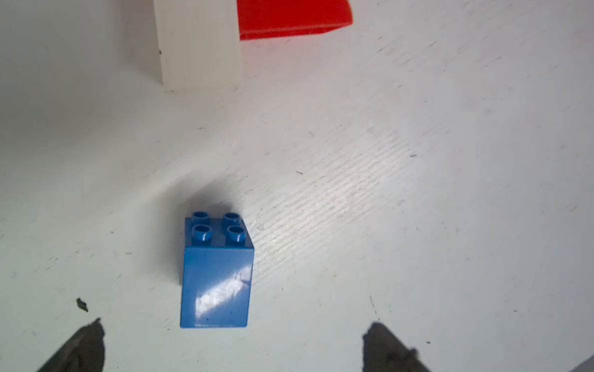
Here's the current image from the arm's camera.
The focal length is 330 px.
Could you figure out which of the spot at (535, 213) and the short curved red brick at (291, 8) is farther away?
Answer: The spot at (535, 213)
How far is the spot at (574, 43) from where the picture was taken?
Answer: 21.7 centimetres
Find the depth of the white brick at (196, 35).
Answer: 12.2 centimetres
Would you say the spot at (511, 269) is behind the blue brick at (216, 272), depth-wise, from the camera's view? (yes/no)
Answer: Yes
